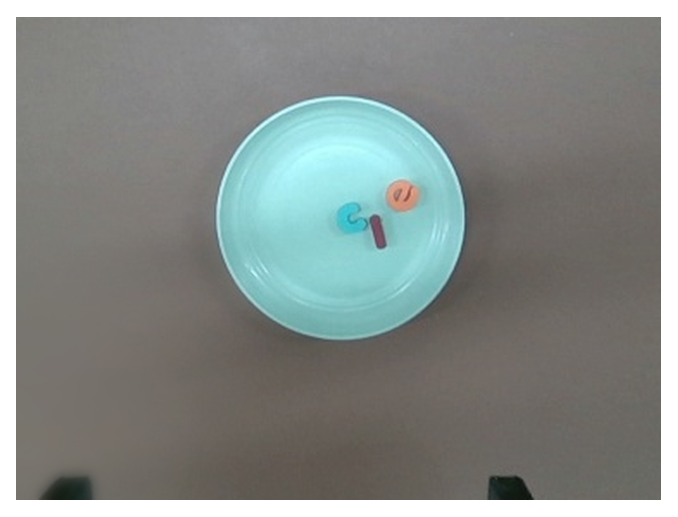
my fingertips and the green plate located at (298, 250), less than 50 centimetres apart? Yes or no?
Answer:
Yes
